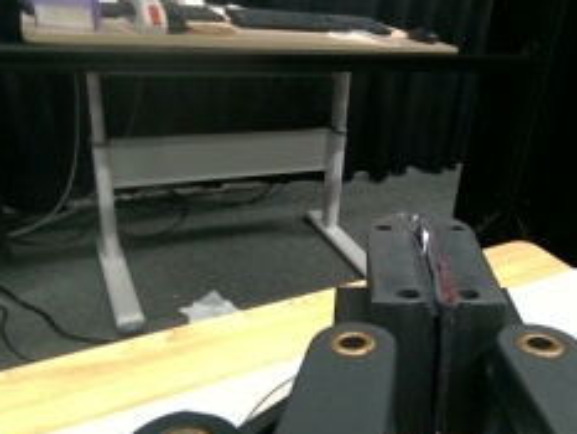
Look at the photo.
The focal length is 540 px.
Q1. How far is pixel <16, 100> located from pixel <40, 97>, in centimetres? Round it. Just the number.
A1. 7

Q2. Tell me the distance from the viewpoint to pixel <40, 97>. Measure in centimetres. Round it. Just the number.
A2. 175

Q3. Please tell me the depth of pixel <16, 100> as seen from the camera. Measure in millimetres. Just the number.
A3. 1721

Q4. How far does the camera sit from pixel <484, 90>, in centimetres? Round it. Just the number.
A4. 139

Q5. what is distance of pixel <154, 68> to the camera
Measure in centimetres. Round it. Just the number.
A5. 101

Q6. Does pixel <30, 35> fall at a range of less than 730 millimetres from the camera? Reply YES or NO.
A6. NO.

